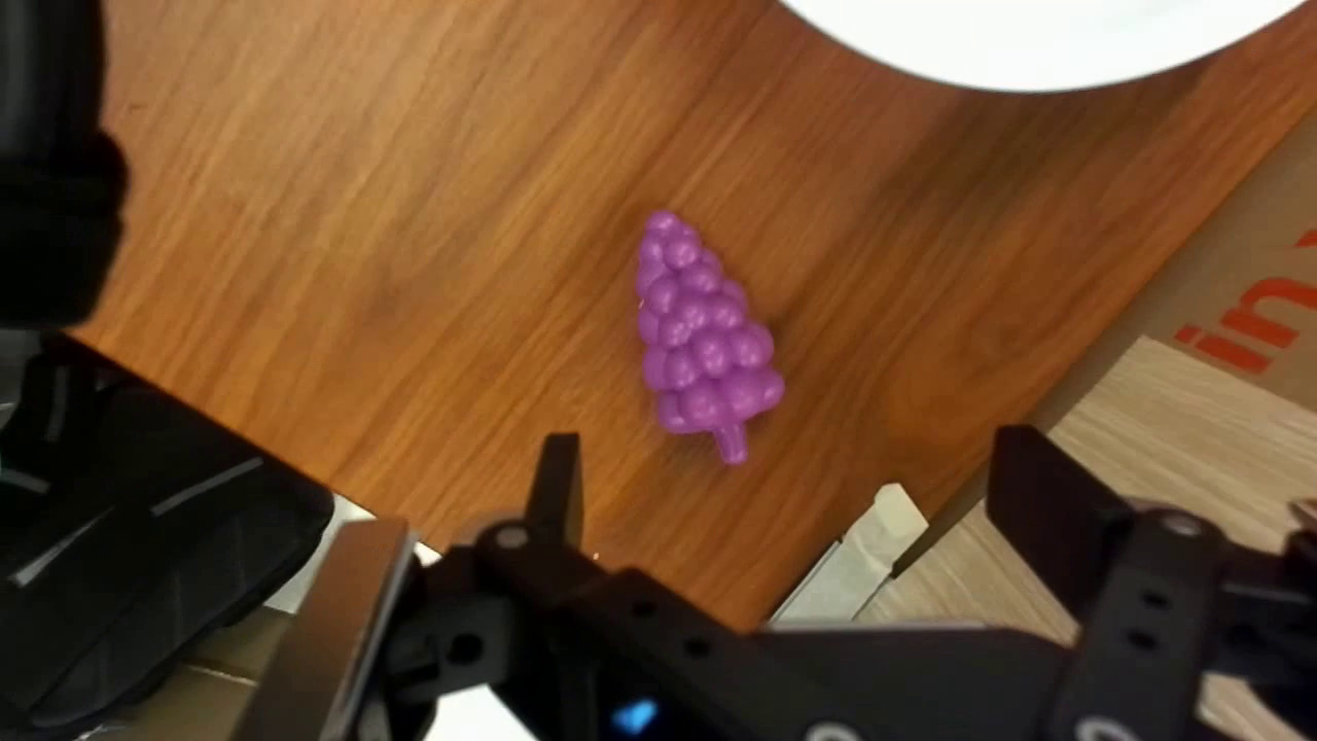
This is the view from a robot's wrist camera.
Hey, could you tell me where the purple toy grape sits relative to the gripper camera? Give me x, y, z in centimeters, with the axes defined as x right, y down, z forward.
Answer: (1.5, 0.1, 23.7)
